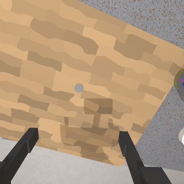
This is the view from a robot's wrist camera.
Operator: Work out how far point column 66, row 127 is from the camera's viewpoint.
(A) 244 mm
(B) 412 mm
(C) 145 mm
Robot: B
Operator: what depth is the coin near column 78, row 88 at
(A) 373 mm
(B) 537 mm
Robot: A
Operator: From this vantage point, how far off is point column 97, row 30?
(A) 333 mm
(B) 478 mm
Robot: A
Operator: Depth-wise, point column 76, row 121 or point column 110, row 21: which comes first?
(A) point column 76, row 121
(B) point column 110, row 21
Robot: B
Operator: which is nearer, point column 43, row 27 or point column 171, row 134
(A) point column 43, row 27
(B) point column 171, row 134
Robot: A
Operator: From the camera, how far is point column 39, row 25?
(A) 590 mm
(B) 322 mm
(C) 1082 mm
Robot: B
